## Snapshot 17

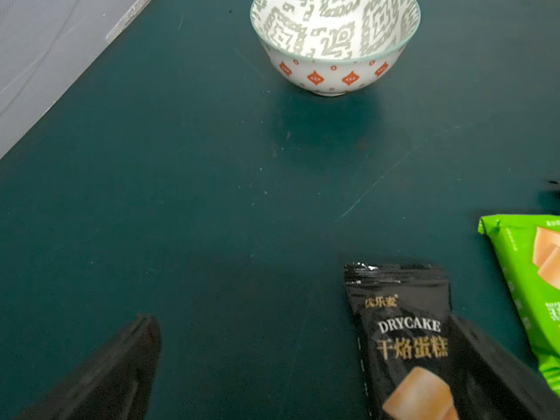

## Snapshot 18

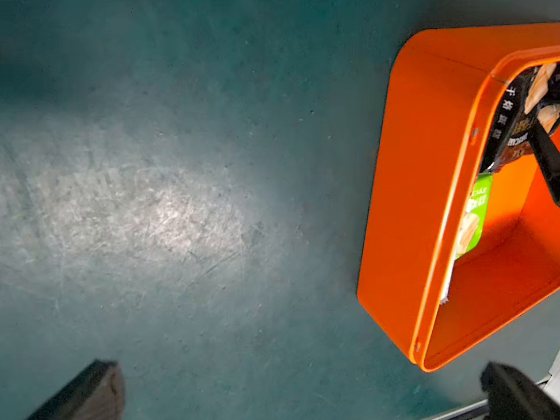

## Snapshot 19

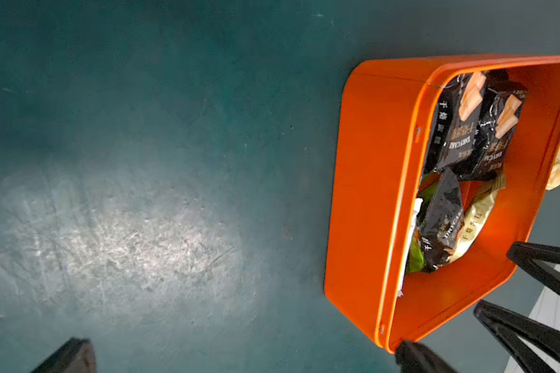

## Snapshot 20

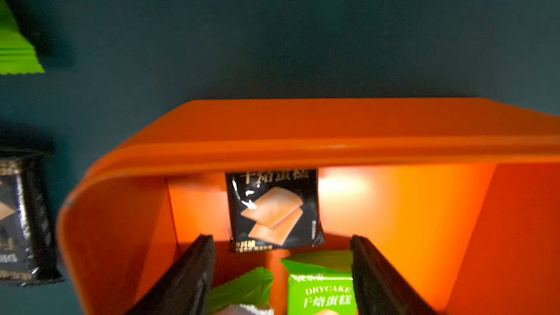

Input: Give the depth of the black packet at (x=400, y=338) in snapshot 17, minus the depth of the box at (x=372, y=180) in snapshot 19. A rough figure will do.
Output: -66 mm
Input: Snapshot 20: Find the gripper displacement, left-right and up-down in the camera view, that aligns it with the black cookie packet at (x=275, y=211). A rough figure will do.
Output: left by 4 mm; up by 12 mm
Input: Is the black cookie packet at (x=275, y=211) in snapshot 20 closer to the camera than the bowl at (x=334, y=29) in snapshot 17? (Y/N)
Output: Y
